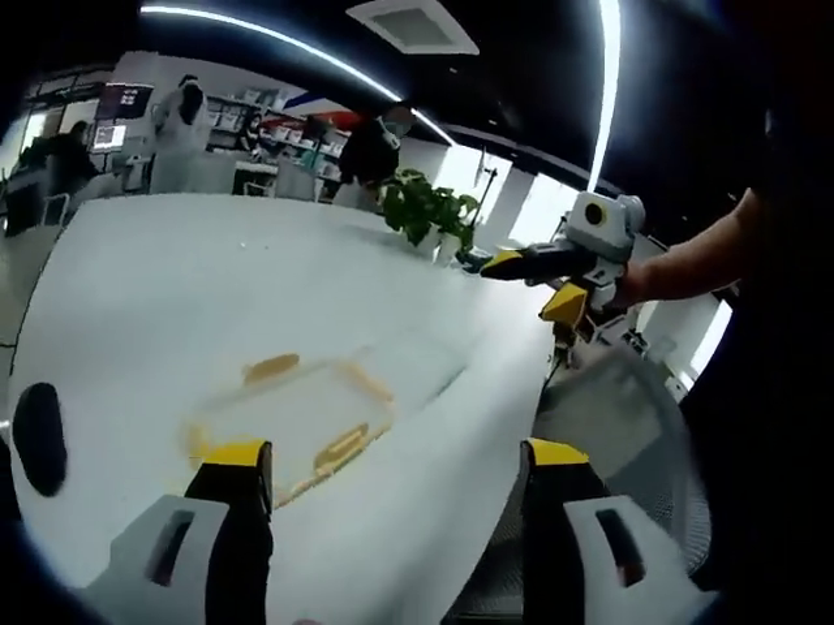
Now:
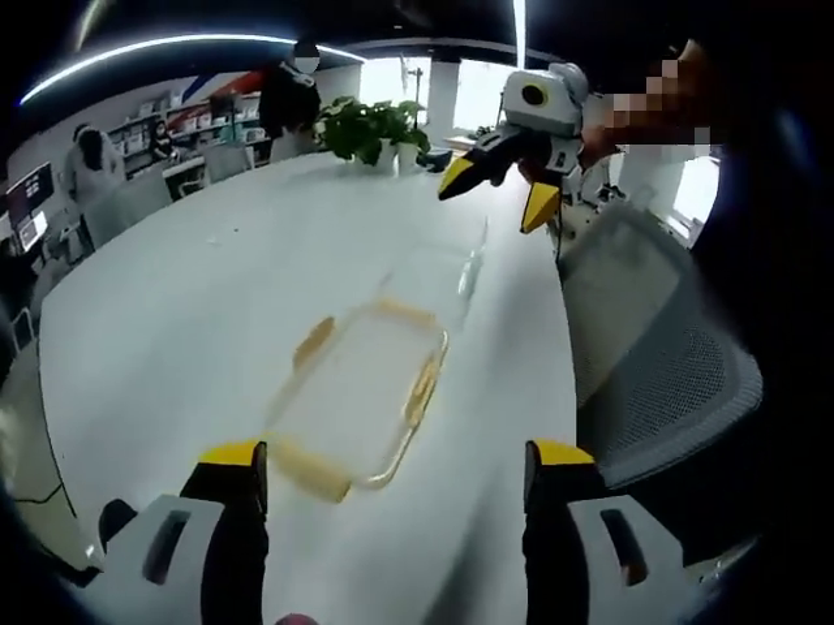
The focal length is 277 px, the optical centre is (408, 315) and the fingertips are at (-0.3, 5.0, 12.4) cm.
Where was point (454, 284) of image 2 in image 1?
[427, 379]
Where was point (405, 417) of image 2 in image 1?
[314, 465]
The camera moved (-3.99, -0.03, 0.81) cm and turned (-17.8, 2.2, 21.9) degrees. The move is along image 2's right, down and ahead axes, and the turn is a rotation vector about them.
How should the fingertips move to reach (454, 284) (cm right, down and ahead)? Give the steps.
In image 1: (427, 379)
Lens distortion: small
Corrected for the turn = (427, 379) rotated by (17.8, -2.2, -21.9) degrees = (422, 284)
Shift in x = 422 - 454 = -32 px
Pixels from centre = 422 - 408 = 14 px
Depth = (focal length · move right - pixels from centre · move ahead) / shift = (277 · (-3.99) - 14 · 0.81) / (-32) = (-1105.23 - 11.34) / (-32) = -1116.57 / (-32) = 34.9 cm
Right of the camera = (x - centre x) · depth / focal length = (454 - 408) · 34.9 / 277 = 5.8 cm
Down from the camera = (y - centre y) · depth / focal length = (284 - 315) · 34.9 / 277 = -3.9 cm
Offset = (right, down, depth) - fingertips = (5.8, -3.9, 34.9) - (-0.3, 5.0, 12.4) = (6.1, -8.9, 22.5) cm
Would closing now pinch that exact spot? no
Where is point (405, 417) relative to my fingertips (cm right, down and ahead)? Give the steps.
In image 1: (314, 465)
Lens distortion: too large to triangulate
Depth ≈ 20.8 cm
Right of the camera ≈ -0.2 cm
Down from the camera ≈ 8.0 cm
Offset = (right, down, depth) - fingertips = (-0.2, 8.0, 20.8) - (-0.3, 5.0, 12.4) = (0.1, 3.0, 8.4) cm
Would closing now pinch that exact spot? no
